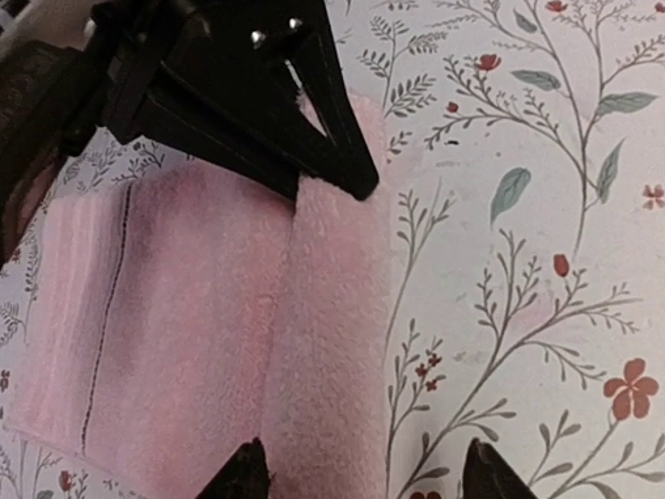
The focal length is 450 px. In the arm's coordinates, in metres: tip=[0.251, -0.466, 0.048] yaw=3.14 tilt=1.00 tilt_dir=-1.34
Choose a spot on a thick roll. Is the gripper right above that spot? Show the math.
Thick roll: at (335, 363)
Where the gripper would land: (412, 463)
Gap right in the image ≈ -0.008 m
Gap up in the image ≈ 0.025 m
Image right, in the arm's axes = (cos(yaw), sin(yaw)) = (cos(3.14), sin(3.14)) = (-1.000, 0.002)
Image up, in the arm's axes = (-sin(yaw), cos(yaw)) = (-0.002, -1.000)
Move = gap right × image right + gap up × image up = -0.008 × (-1.000, 0.002) + 0.025 × (-0.002, -1.000) = (0.008, -0.025) m
Goal = tip + move = (0.251, -0.466) + (0.008, -0.025) = (0.259, -0.491) m
Length of the move = √(0.008² + (-0.025)²) = 0.026 m
Lined up (within 0.02 m)? 0.026 ≥ 0.02, so no
